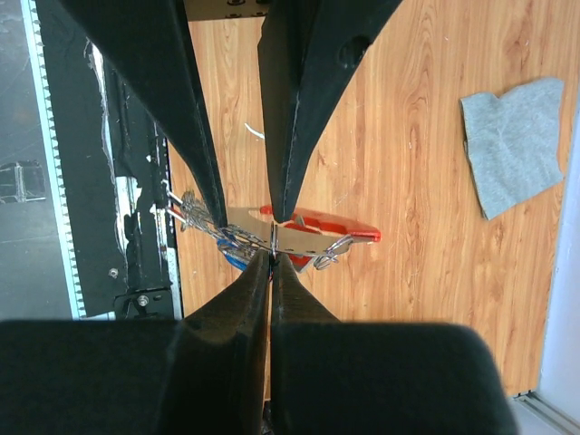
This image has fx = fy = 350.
What is the depth value of the spot at pixel (296, 162) (cm)? Use a full sentence.
Relative to the camera, the spot at pixel (296, 162) sits at a depth of 11.9 cm.
Given the spot at pixel (422, 39) and the spot at pixel (94, 262), return the one closer to the camera. Use a full sentence.
The nearer to the camera, of the spot at pixel (422, 39) and the spot at pixel (94, 262), is the spot at pixel (94, 262).
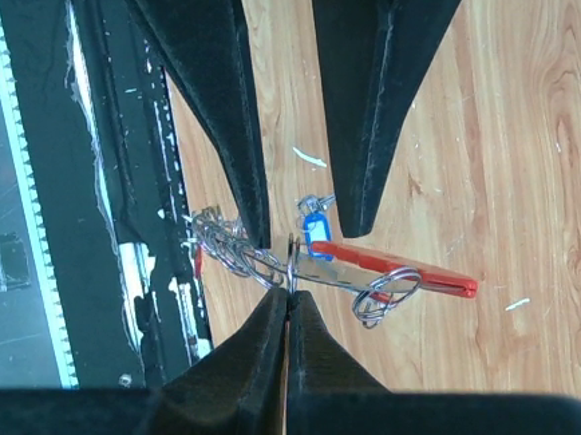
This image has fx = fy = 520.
What is the depth value of the spot at pixel (137, 139) (cm)? Use a full sentence.
Relative to the camera, the spot at pixel (137, 139) sits at a depth of 44.3 cm.
Given the spot at pixel (119, 186) and the spot at pixel (332, 26), return the one closer to the camera. Use a full sentence.
The nearer to the camera, of the spot at pixel (119, 186) and the spot at pixel (332, 26), is the spot at pixel (332, 26).
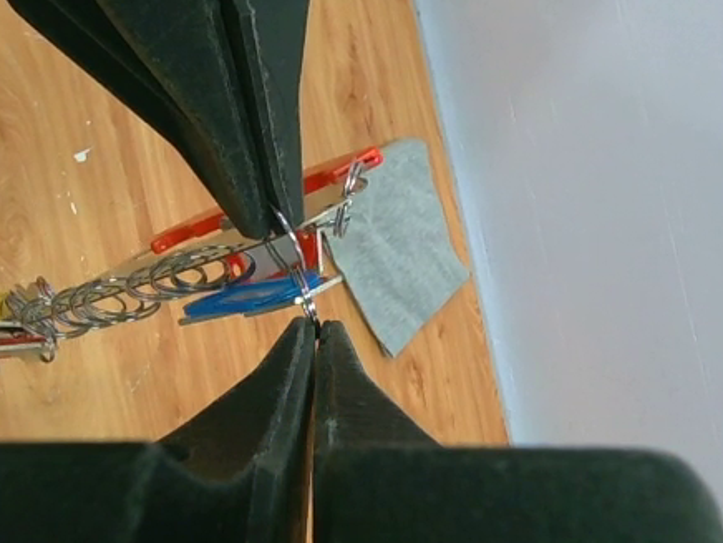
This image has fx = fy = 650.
What is the depth value of the spot at pixel (33, 412) (cm)? Use a full sentence.
Relative to the camera, the spot at pixel (33, 412) sits at a depth of 43.2 cm.
Given the spot at pixel (466, 356) and the spot at pixel (125, 424), return the one closer to the camera. Use a full sentence.
The nearer to the camera, of the spot at pixel (466, 356) and the spot at pixel (125, 424), is the spot at pixel (125, 424).
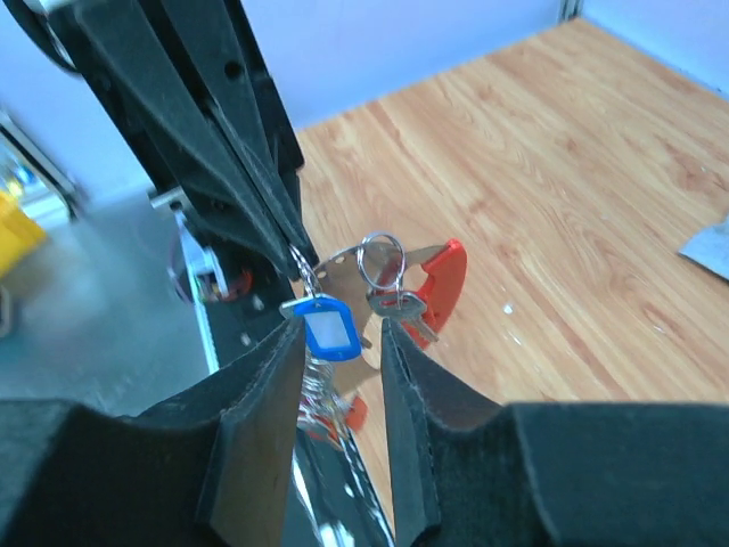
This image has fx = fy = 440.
What is the depth value of the spot at pixel (384, 204) (cm)? Use a full sentence.
Relative to the camera, the spot at pixel (384, 204) sits at a depth of 65.5 cm.
Given the spot at pixel (90, 275) and the spot at pixel (443, 409), return the one closer to the camera. Use a full sentence.
The nearer to the camera, of the spot at pixel (90, 275) and the spot at pixel (443, 409), is the spot at pixel (443, 409).
